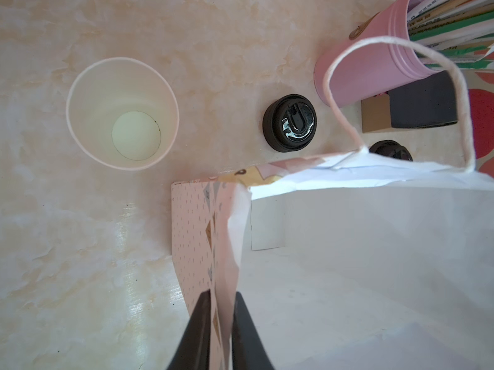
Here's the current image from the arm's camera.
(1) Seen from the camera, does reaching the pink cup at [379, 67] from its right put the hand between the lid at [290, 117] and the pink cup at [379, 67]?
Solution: no
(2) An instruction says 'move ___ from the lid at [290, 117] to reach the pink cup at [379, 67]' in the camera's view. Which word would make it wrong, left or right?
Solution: left
